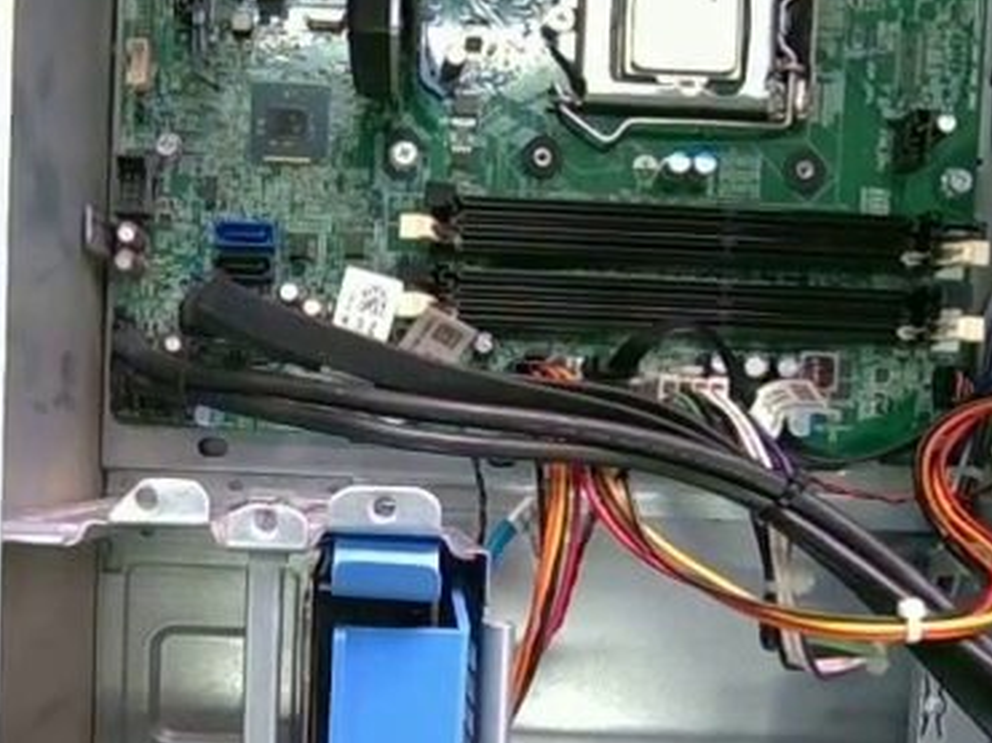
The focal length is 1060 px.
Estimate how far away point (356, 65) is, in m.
0.254
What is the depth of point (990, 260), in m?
0.307
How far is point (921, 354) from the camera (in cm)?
30.1
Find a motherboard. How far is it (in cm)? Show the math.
Location: (501, 113)
Edge pixels: (117, 128), (978, 158)
Size in the image = sqrt((978 - 117)^2 + (158 - 128)^2) = 862 px
Actual size ≈ 24.4 cm
Distance from the camera = focal length * actual size / size in the image = 1060 * 24.4 / 862 = 30.0 cm
